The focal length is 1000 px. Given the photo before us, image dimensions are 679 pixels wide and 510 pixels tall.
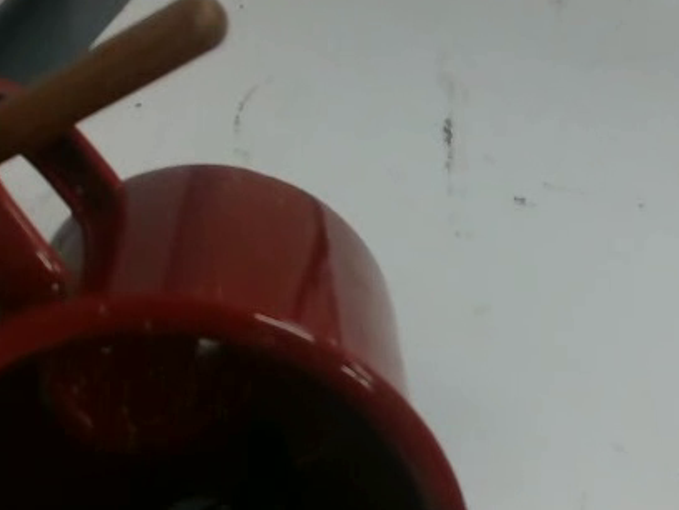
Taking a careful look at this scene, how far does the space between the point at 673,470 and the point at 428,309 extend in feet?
0.437

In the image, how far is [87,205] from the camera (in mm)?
204

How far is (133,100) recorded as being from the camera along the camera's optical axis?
22.86 inches

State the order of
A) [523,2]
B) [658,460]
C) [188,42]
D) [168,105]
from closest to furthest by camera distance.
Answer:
[188,42] → [658,460] → [168,105] → [523,2]

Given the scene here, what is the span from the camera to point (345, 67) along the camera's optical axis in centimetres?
60.6

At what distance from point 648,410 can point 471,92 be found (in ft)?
0.724

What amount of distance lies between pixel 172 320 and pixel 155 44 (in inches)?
1.65

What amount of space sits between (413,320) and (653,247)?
0.137m

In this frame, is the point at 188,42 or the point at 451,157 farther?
the point at 451,157

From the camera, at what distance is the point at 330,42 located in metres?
0.619

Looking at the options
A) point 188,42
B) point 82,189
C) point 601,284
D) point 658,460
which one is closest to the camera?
point 188,42

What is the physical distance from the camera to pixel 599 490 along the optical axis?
44.2cm

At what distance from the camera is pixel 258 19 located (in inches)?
24.78

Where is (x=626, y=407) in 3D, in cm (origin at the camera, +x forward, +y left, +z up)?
(46.9, -13.3, -7.1)

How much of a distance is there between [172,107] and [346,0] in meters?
0.144

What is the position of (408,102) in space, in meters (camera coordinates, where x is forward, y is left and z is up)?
(0.589, -0.040, 0.089)

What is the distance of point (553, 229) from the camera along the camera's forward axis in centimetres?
53.4

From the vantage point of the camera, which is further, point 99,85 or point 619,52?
point 619,52

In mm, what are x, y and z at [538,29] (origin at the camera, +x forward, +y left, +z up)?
(635, -124, 141)

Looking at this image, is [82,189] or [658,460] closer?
[82,189]

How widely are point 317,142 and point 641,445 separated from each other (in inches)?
9.35

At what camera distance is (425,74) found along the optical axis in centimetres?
60.4

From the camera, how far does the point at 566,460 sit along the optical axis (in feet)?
1.477
